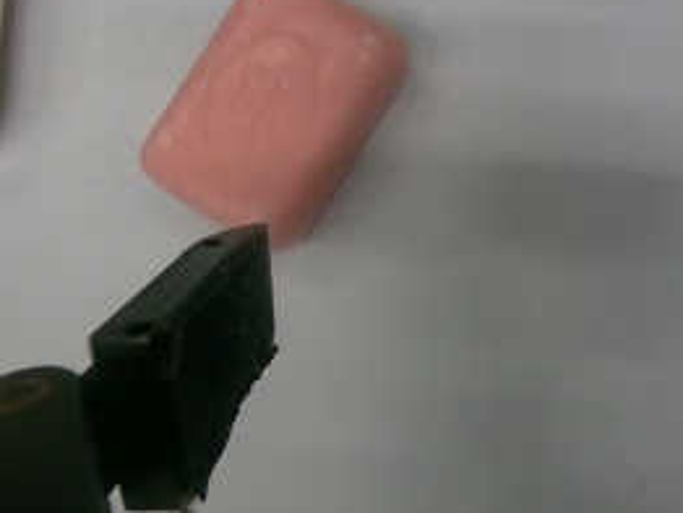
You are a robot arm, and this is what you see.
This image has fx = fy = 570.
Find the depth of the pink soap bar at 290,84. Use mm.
165
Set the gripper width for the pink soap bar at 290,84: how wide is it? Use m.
0.054
